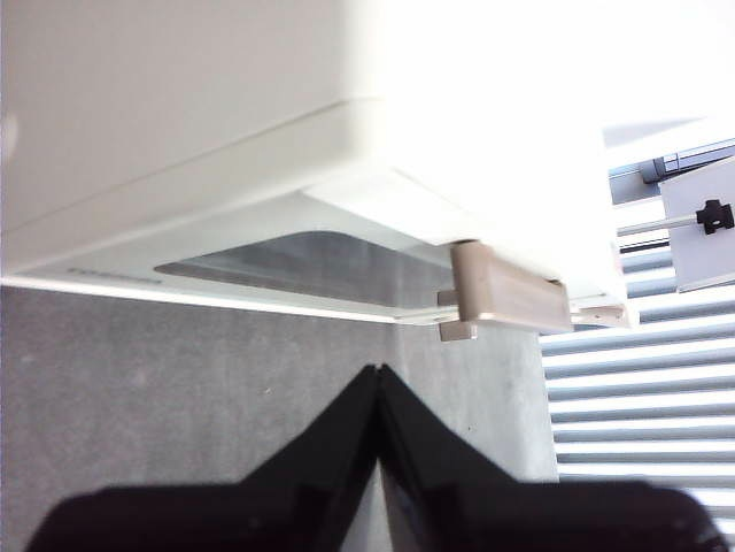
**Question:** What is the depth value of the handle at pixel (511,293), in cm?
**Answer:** 19.2 cm

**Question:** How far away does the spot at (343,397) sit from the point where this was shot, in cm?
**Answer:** 11.0 cm

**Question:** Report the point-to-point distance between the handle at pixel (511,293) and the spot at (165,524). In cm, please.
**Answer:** 15.7 cm

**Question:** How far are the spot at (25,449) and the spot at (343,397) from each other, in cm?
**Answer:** 18.4 cm

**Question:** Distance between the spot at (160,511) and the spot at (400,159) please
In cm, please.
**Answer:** 7.6 cm

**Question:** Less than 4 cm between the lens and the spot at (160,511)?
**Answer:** no

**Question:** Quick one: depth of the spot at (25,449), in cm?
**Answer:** 22.0 cm

